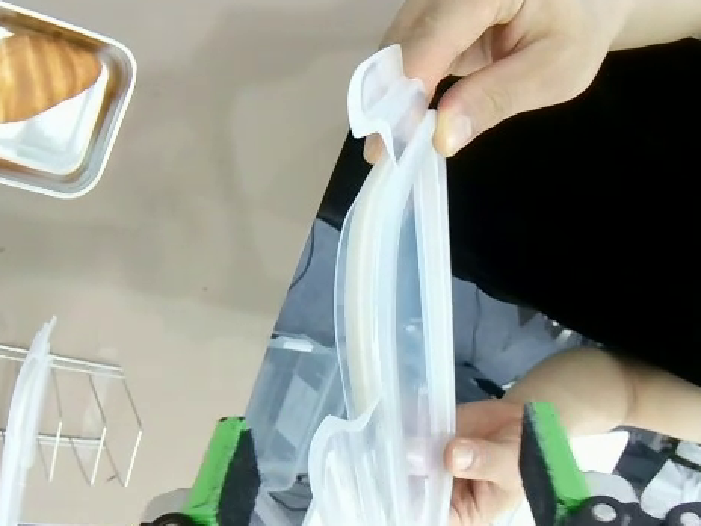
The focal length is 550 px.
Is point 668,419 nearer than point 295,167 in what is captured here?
Yes

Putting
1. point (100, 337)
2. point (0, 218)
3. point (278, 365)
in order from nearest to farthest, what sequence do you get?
1. point (0, 218)
2. point (100, 337)
3. point (278, 365)

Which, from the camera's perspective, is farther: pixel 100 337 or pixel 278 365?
pixel 278 365

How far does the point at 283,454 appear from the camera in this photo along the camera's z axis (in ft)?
5.969

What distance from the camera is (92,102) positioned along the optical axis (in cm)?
42.1

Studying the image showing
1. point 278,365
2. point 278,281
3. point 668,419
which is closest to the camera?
point 668,419

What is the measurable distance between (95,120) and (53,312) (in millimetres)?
176

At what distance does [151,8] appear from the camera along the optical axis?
16.75 inches

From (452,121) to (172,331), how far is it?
42.9cm

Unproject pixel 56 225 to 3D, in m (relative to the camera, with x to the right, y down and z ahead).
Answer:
(-0.258, -0.036, 0.436)

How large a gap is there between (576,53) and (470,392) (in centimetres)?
200.6

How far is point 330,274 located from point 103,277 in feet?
4.309

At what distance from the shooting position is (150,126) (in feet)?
1.511

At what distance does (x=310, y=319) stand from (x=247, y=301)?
1214 millimetres

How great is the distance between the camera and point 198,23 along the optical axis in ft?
1.489

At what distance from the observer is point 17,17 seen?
1.105 feet

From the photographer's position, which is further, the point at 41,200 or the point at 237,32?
the point at 237,32

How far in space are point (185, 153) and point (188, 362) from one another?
21.5 centimetres

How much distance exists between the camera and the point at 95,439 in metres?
0.511

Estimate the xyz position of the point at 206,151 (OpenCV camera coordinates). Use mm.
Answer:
(-136, -105, 500)

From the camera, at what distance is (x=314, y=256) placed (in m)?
1.734

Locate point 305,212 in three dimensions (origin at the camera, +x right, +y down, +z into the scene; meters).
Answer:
(-0.048, -0.054, 0.585)

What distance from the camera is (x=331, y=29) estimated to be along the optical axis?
0.531m
